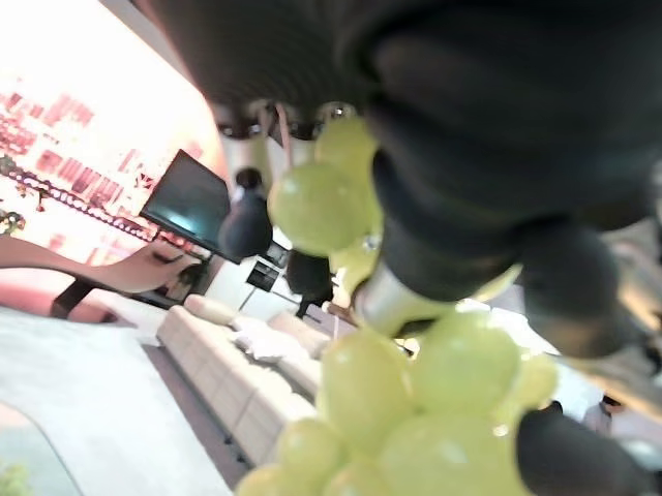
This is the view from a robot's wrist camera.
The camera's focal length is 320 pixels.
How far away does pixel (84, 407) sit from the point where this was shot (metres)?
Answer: about 1.455 metres
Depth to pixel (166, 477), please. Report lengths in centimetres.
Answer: about 130.3 centimetres
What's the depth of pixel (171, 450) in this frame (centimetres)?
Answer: about 148.2 centimetres
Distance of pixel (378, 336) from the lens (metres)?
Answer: about 0.099 metres
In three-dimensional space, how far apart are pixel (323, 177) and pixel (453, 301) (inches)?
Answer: about 2.1 inches
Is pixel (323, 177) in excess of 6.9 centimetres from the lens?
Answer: yes
